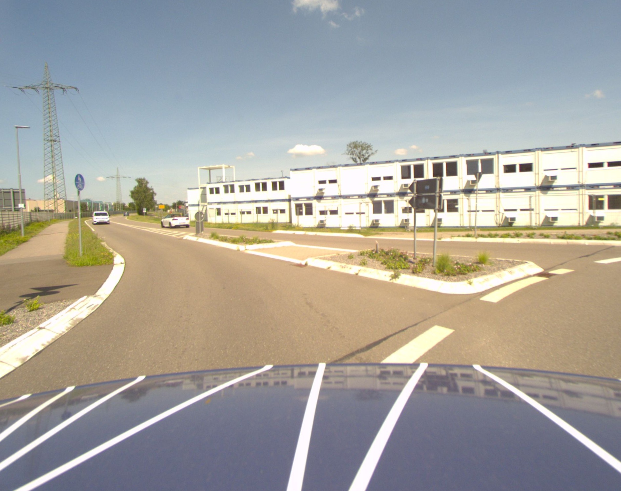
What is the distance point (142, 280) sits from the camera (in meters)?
7.90

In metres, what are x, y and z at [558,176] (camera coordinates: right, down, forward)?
(16.74, -4.66, 19.21)

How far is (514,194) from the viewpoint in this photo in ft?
68.3

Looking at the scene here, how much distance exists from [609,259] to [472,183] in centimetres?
1459

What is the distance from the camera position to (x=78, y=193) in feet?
35.4

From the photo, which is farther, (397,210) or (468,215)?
(397,210)

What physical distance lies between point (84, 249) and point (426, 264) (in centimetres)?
1294

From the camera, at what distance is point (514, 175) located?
20.7m

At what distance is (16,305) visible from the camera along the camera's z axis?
604 cm

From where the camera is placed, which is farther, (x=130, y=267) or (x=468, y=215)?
(x=468, y=215)

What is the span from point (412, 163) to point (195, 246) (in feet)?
57.3

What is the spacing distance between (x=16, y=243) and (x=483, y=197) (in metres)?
30.2

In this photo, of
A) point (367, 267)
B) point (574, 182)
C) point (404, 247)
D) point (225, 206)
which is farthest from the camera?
point (225, 206)

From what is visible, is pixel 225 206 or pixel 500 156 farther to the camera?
pixel 225 206

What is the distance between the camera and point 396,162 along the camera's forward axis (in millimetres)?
23824

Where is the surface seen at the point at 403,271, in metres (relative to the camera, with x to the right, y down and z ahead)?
(2.13, 0.57, 6.92)

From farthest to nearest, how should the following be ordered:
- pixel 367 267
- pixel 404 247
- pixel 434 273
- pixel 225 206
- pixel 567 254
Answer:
1. pixel 225 206
2. pixel 404 247
3. pixel 567 254
4. pixel 367 267
5. pixel 434 273

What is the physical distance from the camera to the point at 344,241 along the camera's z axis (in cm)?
1518

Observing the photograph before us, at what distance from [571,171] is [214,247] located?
76.0 feet

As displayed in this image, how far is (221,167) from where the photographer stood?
46.0 meters

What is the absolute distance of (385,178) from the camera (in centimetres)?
2963

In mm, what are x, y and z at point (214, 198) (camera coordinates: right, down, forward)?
(-12837, -6469, 40494)

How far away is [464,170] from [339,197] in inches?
404
